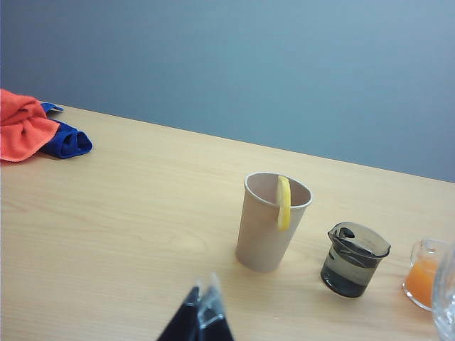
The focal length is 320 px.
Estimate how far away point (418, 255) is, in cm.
38.1
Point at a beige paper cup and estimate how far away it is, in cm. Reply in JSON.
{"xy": [269, 222], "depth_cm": 31.8}
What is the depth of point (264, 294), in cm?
33.2
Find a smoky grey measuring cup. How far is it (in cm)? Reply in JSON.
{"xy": [353, 259], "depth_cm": 33.3}
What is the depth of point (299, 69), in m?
0.714
